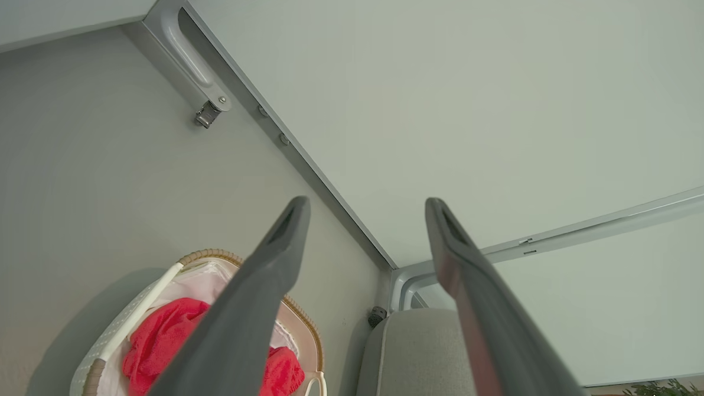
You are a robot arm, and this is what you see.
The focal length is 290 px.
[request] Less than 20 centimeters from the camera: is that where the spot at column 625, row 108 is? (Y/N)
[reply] N
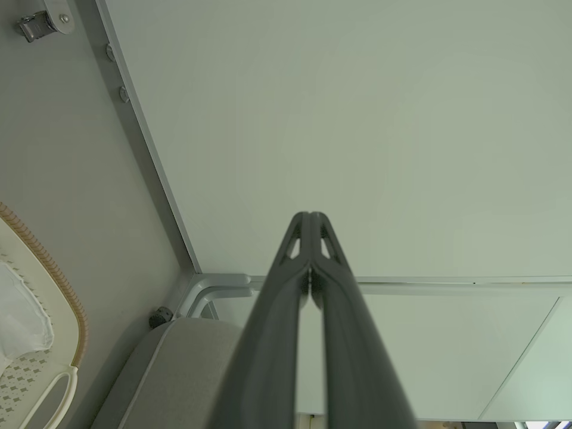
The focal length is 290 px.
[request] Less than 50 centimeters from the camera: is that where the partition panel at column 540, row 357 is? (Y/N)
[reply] N
